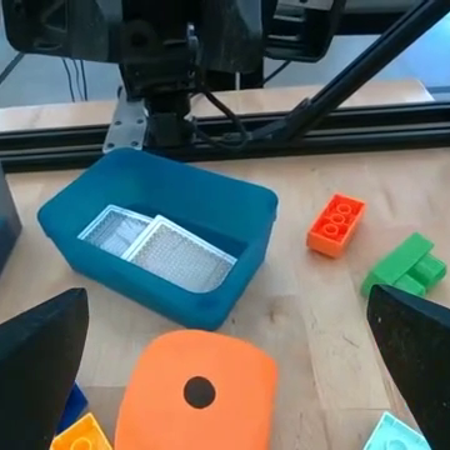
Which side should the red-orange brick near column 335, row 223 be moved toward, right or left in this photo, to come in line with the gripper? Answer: Left
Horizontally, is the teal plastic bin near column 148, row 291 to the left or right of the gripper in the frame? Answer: Left
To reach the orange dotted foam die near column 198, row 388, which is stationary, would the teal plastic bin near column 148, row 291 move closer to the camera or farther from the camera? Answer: Closer
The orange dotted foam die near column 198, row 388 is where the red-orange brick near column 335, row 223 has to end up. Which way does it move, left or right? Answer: Left
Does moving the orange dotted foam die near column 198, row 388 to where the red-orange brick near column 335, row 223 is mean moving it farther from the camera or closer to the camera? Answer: Farther
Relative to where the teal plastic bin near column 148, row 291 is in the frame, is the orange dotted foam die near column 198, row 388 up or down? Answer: Down
